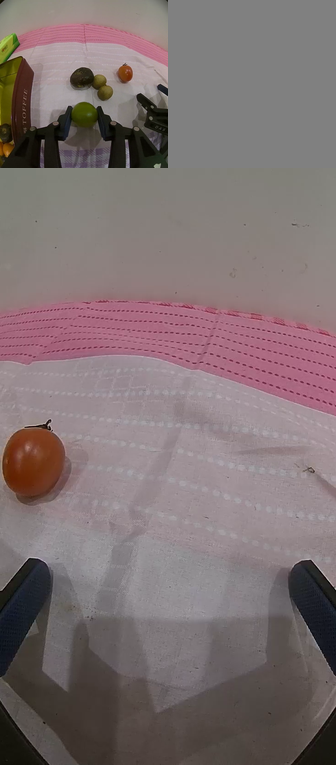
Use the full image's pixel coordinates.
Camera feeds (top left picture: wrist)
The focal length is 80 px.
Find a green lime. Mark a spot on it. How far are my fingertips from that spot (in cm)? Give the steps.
Where the fingertips would meet: at (84, 108), depth ≈ 13.1 cm
Green lime: at (84, 114), depth ≈ 9.5 cm
Forward = object depth - fingertip depth = 9.5 - 13.1 = -3.6 cm
Right of the fingertips ≈ 0.0 cm
Down from the fingertips ≈ -0.2 cm
Distance = √(forward² + right² + down²) = √((-3.6)² + 0.0² + (-0.2)²) = 3.6 cm
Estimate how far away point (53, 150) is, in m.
0.043
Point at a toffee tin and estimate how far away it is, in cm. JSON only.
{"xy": [24, 103], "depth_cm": 10.4}
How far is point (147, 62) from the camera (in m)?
0.190
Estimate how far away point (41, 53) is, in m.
0.175
